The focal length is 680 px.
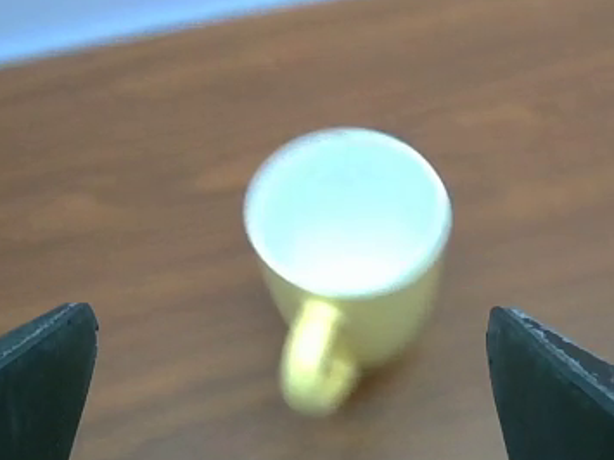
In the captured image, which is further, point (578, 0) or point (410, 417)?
point (578, 0)

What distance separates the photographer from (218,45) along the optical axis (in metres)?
0.499

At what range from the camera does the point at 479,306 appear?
0.356 meters

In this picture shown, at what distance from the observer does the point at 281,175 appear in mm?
291

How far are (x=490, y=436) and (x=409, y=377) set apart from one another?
0.047m

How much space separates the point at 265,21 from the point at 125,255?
0.218 metres

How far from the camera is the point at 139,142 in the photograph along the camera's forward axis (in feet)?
1.481

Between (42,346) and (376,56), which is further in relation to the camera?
(376,56)

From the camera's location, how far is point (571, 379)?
100mm

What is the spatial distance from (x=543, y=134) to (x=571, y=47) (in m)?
0.085

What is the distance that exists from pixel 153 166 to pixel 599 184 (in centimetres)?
27.6

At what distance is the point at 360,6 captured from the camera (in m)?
0.507

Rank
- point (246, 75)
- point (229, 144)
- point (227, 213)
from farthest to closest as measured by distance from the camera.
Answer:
point (246, 75) → point (229, 144) → point (227, 213)

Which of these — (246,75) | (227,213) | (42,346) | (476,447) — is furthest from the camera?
(246,75)

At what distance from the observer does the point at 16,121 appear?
18.79 inches

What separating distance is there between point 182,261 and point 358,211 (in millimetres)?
137

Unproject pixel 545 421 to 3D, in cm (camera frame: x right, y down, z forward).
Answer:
(3.9, 3.2, 11.0)

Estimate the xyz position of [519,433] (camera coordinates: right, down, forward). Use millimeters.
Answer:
(40, 38, 125)

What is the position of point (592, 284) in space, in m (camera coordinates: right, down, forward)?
(0.152, 0.029, 0.355)

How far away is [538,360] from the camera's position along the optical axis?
115 mm

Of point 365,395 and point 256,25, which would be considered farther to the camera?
point 256,25

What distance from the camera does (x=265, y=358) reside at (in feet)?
1.158

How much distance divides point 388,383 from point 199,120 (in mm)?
223
